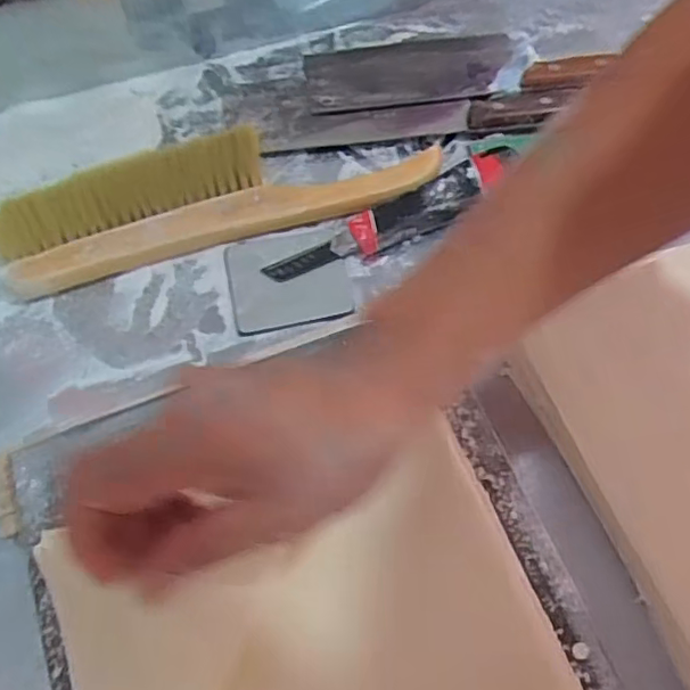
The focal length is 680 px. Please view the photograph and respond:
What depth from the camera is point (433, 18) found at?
2.145ft

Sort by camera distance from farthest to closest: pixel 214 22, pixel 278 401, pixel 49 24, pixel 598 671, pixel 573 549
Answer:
pixel 214 22 → pixel 49 24 → pixel 573 549 → pixel 598 671 → pixel 278 401

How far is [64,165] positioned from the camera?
552 mm

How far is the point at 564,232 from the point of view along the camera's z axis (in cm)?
29.5

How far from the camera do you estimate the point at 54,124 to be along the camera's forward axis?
556mm

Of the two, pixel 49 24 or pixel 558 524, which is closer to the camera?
pixel 558 524

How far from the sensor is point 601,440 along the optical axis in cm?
42.1

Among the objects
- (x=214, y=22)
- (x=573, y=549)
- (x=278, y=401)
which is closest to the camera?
(x=278, y=401)

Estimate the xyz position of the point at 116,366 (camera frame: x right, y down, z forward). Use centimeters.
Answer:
(-15.8, 1.5, 47.1)

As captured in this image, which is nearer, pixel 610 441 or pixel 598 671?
pixel 598 671

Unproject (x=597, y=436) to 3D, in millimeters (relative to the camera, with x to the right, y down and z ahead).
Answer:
(156, 57, 421)

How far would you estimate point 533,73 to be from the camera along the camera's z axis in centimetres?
57.5

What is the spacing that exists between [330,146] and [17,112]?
0.851 feet

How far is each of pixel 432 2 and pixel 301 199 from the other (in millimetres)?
297

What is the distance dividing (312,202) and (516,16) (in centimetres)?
30.7

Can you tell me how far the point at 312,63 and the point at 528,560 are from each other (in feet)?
1.526

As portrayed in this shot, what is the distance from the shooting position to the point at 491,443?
0.397m

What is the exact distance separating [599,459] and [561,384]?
5.2cm

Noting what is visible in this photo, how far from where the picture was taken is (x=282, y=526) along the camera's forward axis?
26.5cm

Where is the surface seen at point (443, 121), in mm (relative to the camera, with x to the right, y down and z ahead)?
(83, -188, 571)

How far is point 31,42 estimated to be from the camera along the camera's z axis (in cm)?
55.0

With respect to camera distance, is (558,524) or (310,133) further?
(310,133)

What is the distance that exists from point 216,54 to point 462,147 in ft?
0.797
